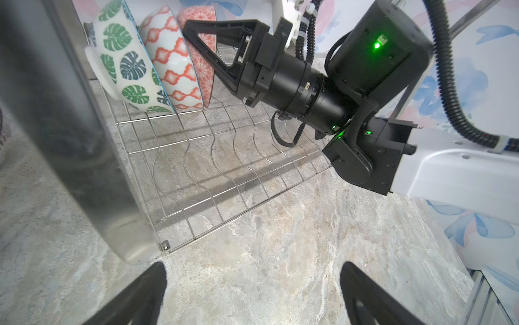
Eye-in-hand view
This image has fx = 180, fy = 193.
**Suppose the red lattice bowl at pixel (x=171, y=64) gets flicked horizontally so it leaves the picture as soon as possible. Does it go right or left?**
left

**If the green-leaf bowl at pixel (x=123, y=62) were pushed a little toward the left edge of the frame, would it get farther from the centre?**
yes

